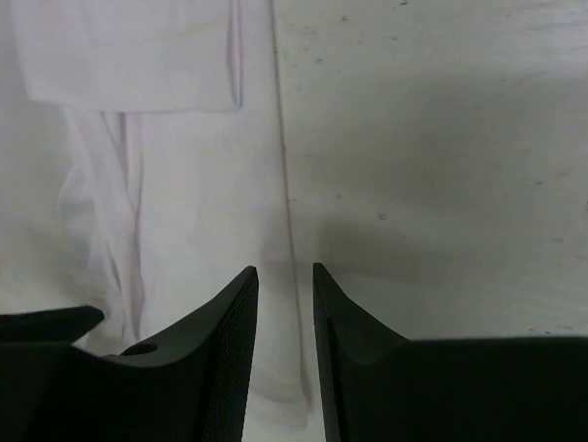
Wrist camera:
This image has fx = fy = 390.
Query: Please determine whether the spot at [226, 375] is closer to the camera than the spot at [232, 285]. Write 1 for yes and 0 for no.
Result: 1
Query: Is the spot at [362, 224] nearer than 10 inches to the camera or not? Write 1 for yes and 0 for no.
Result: 1
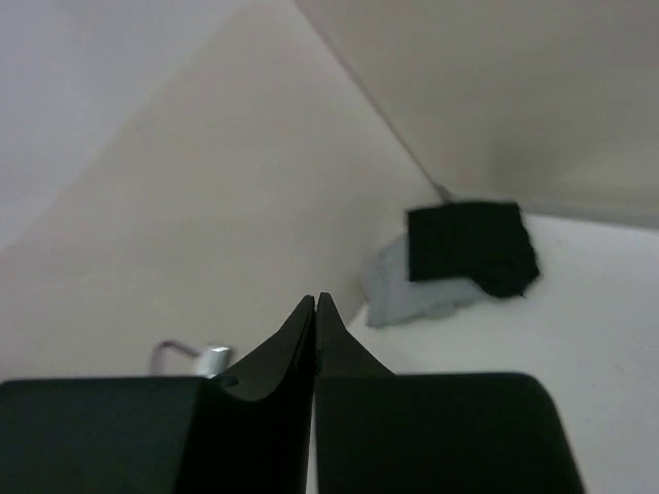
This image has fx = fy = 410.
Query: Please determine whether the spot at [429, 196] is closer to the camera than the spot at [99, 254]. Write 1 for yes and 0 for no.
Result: 0
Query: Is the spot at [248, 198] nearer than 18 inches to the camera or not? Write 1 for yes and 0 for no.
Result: 0
